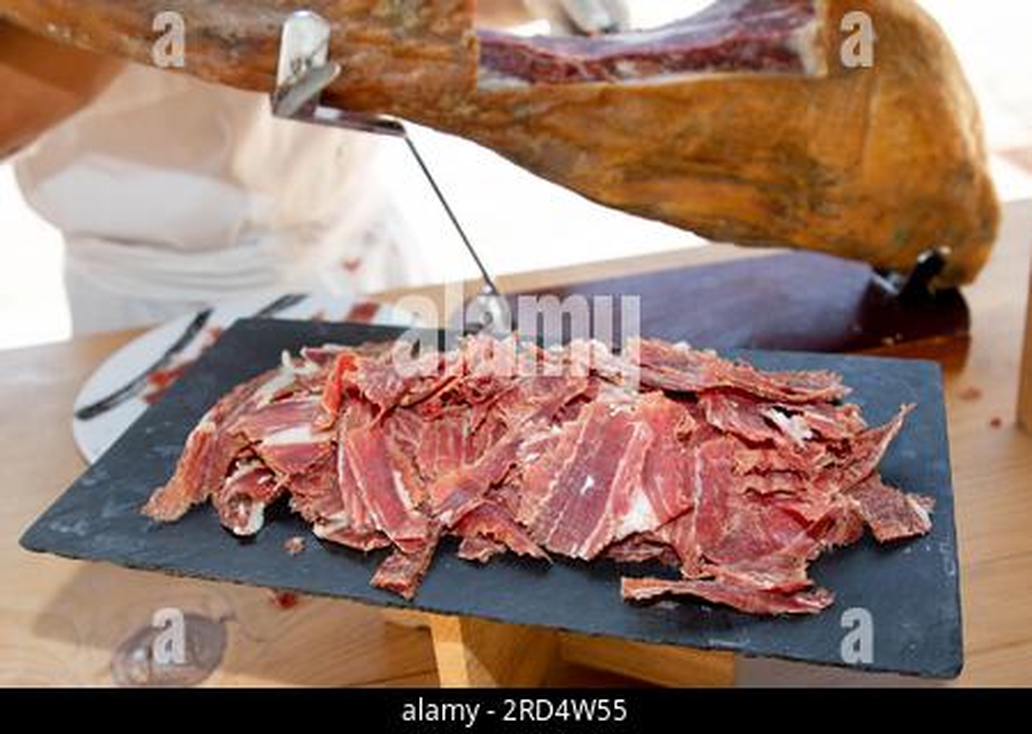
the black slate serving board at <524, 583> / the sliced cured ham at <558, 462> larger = black slate serving board
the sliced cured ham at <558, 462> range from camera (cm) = 65.6
